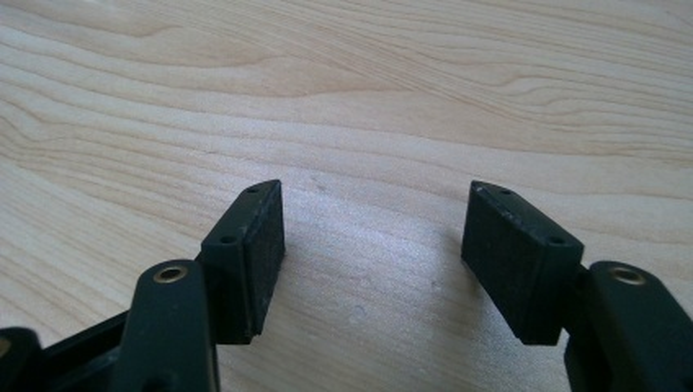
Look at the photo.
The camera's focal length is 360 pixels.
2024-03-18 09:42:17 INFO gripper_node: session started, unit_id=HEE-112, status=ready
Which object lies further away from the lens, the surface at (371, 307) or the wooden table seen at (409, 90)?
wooden table seen at (409, 90)
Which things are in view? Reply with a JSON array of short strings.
["left gripper finger", "right gripper finger", "table surface"]
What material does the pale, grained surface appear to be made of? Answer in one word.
Wood
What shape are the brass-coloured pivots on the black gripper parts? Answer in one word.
Round
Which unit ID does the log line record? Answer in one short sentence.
The unit ID is HEE-112.
